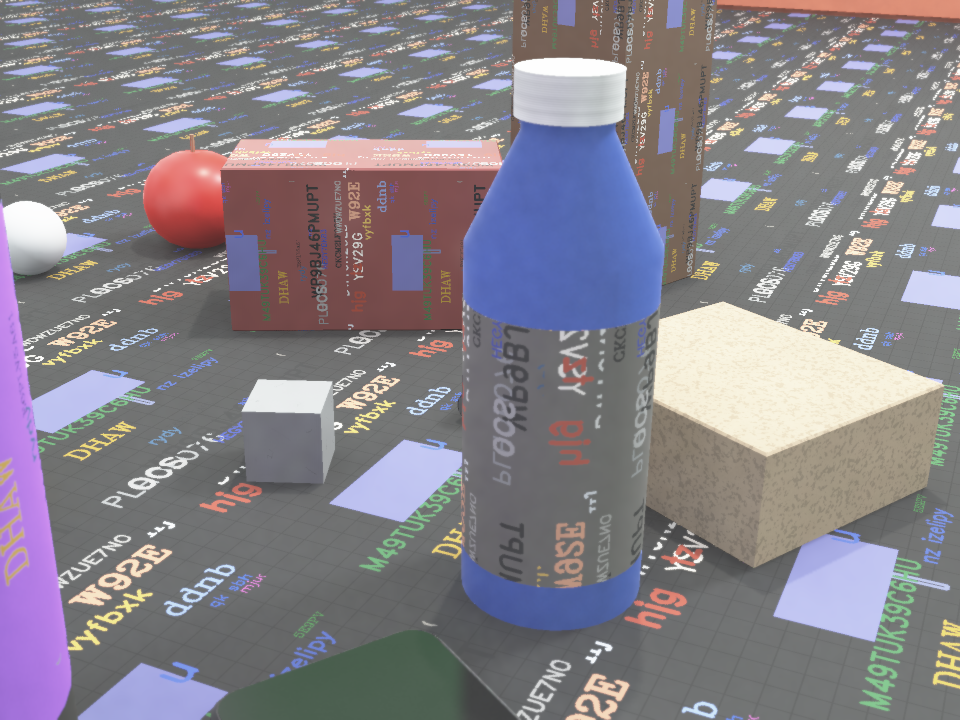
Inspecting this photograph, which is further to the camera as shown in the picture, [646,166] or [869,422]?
[646,166]

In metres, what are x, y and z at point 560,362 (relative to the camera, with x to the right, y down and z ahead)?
(0.022, 0.001, 0.321)

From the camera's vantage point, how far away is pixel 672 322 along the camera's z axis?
476 mm

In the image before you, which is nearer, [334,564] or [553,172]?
[553,172]

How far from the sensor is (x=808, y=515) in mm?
396

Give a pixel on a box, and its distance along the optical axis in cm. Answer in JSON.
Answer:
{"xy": [779, 432], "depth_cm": 38.5}

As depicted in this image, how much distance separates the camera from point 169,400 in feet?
1.649

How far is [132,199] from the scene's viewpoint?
79.7cm

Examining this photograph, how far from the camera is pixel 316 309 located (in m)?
0.574

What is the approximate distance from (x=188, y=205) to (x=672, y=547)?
1.249 ft

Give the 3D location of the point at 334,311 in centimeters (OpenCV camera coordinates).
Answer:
(-7.0, -2.3, 57.4)

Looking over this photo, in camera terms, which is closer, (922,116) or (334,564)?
(334,564)

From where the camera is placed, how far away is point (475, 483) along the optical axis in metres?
0.351

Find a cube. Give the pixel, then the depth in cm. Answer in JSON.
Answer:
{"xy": [289, 431], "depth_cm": 42.9}

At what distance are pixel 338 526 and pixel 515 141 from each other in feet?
0.510

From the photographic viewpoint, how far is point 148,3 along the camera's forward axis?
1.870 m

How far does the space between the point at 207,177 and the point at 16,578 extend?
1.512 ft

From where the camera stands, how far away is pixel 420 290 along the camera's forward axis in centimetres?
57.2

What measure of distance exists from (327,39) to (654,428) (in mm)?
1216
